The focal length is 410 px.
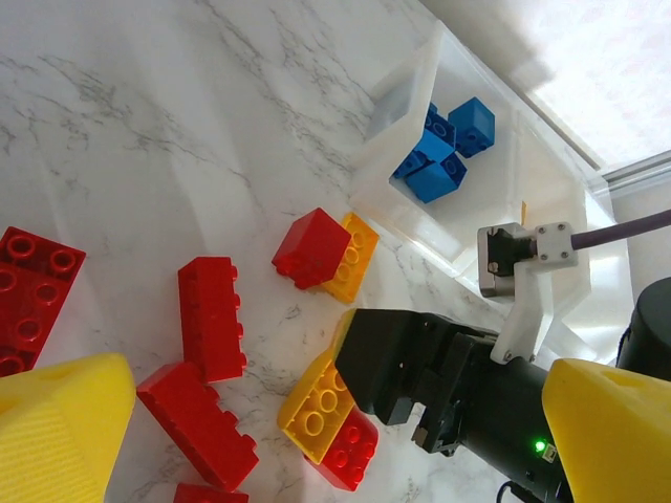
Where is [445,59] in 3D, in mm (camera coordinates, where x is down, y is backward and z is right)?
(-169, -362, 98)

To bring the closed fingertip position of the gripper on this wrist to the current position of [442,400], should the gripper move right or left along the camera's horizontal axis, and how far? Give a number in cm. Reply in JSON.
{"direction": "right", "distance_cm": 5.0}

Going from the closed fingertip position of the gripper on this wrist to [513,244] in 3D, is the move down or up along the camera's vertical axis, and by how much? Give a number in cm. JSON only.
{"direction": "up", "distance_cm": 3.2}

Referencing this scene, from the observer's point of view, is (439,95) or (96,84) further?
(439,95)

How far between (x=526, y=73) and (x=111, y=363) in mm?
692

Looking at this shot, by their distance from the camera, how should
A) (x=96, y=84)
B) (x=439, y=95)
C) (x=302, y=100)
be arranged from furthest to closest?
(x=439, y=95) > (x=302, y=100) > (x=96, y=84)

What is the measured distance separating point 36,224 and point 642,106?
81.3 cm

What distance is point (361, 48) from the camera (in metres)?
0.401

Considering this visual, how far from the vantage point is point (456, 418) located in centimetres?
19.8

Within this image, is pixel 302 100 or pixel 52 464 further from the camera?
pixel 302 100

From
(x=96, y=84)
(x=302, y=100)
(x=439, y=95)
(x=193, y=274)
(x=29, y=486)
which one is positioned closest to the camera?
(x=29, y=486)

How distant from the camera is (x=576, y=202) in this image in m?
0.434

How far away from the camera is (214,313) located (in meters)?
0.209

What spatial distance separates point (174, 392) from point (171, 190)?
119 millimetres

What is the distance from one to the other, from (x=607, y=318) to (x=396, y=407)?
365 millimetres

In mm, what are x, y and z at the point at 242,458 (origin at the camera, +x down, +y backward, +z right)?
(102, -199, -45)

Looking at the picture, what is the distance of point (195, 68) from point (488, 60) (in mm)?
480

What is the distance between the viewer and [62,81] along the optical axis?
22.3 centimetres

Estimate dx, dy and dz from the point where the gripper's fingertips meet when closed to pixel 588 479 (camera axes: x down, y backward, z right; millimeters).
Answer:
(17, 13, 51)

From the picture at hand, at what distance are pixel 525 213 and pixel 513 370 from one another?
32.5cm

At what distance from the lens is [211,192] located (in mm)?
261

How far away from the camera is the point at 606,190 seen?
30.00 inches

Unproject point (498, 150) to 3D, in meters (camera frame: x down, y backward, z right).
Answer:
(-0.091, -0.372, 0.150)

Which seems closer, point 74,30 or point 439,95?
point 74,30

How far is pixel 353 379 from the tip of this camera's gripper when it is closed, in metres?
0.136

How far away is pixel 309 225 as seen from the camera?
0.862 feet

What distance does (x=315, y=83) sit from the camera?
34.8 cm
